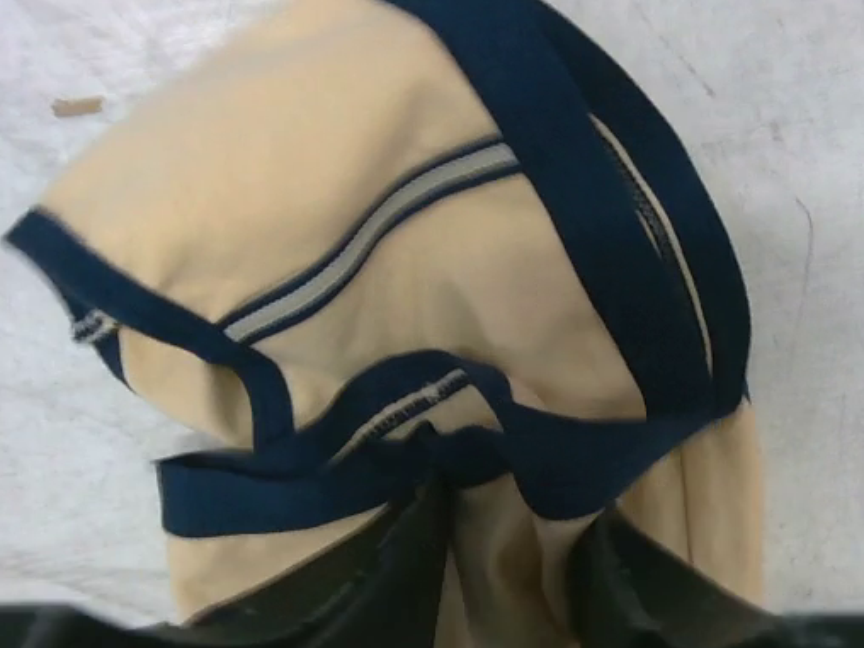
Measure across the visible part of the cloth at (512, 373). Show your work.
Actual size ~ 13.5 cm
Opposite edges: (168, 535), (736, 268)
Apparent size = sqrt((736 - 168)**2 + (535 - 268)**2) = 628 px
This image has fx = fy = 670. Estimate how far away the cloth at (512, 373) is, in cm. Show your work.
Distance = focal length * actual size / apparent size = 670 * 13.5 / 628 = 14.4 cm
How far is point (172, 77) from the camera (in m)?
0.137
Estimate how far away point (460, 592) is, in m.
0.136
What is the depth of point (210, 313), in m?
0.133
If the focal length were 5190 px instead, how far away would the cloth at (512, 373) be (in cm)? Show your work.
Distance = focal length * actual size / apparent size = 5190 * 13.5 / 628 = 111.6 cm
